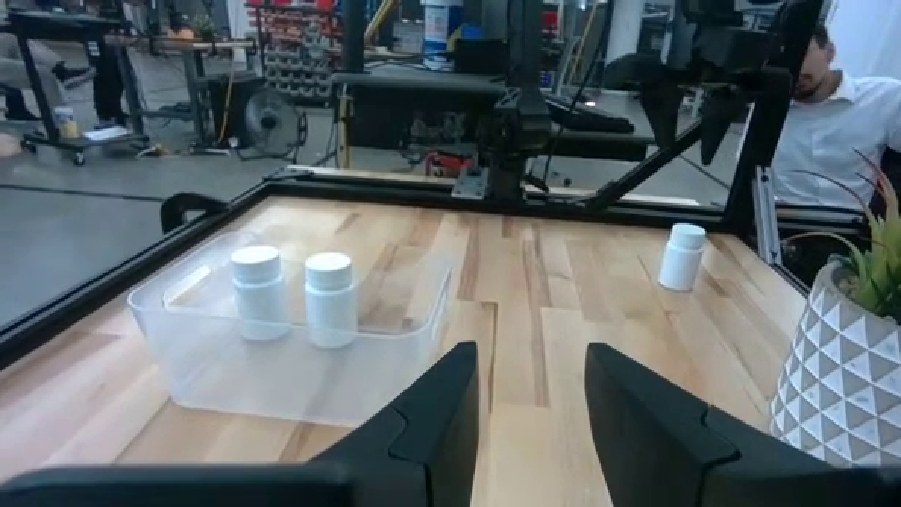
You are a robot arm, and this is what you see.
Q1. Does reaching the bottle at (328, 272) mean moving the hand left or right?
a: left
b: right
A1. a: left

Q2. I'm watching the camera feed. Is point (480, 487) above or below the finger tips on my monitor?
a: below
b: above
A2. a: below

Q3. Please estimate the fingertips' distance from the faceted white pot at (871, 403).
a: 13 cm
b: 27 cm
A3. b: 27 cm

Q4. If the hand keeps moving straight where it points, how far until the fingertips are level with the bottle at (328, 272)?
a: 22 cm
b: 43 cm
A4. a: 22 cm

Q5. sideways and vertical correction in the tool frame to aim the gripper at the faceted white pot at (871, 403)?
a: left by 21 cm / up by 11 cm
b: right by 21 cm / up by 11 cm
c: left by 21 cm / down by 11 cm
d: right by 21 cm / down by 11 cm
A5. d: right by 21 cm / down by 11 cm

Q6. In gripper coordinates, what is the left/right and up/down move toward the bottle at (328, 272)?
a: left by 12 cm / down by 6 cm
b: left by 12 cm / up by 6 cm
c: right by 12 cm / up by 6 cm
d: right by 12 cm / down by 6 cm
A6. a: left by 12 cm / down by 6 cm

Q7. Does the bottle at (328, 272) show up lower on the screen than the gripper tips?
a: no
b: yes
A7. a: no

